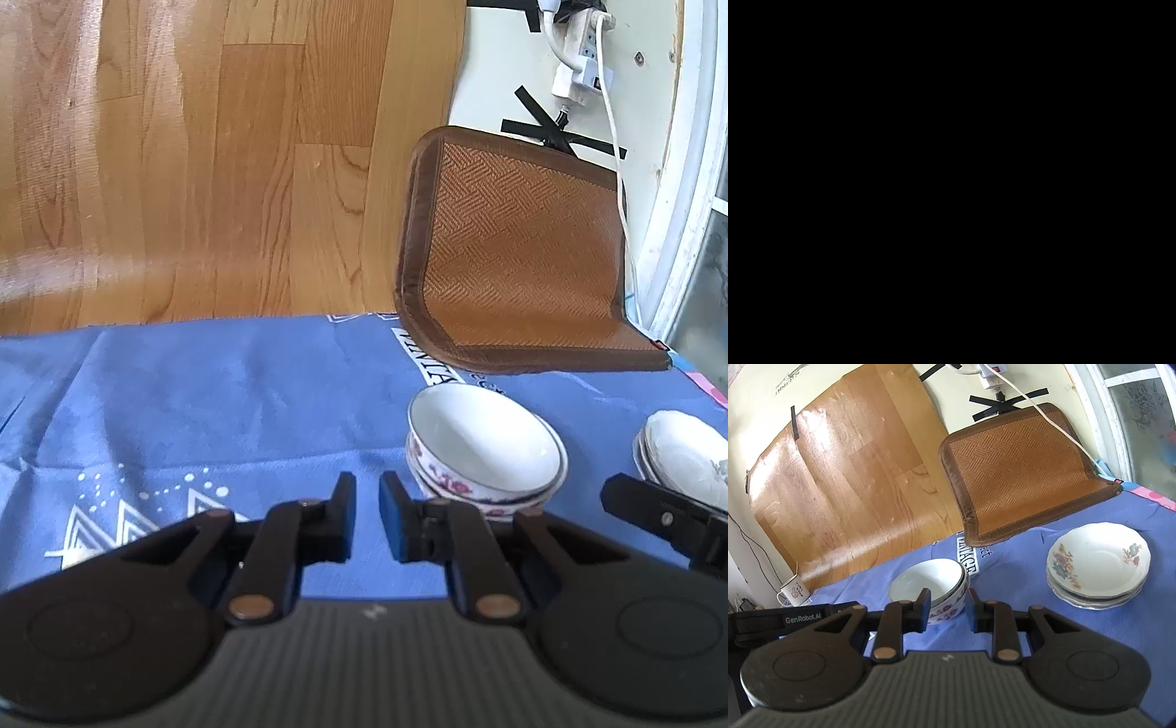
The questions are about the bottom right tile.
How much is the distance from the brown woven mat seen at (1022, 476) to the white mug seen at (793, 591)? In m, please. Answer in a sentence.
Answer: The distance separating the brown woven mat seen at (1022, 476) and the white mug seen at (793, 591) is roughly 0.752 meters.
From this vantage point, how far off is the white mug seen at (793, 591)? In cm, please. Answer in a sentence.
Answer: Seen from the camera, the white mug seen at (793, 591) lies at a depth of 53.2 centimeters.
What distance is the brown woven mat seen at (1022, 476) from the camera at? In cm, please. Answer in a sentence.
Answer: Looking through the camera, the brown woven mat seen at (1022, 476) is about 45.8 centimeters away.
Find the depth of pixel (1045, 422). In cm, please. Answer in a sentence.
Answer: Relative to the camera, pixel (1045, 422) sits at a depth of 40.6 centimeters.
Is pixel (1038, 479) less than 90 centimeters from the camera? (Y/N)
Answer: Y
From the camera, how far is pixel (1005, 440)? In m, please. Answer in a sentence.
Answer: From the viewpoint of this photo, pixel (1005, 440) is 0.435 meters away.
